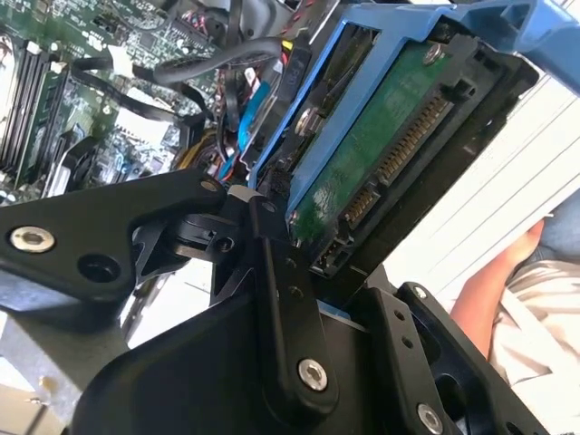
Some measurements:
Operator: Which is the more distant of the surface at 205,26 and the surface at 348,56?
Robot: the surface at 205,26
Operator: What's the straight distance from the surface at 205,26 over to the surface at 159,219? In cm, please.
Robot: 26.9cm
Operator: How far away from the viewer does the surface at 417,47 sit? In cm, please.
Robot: 9.8cm
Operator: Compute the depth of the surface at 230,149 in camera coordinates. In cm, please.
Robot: 29.1cm
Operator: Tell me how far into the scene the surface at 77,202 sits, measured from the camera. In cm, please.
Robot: 7.7cm
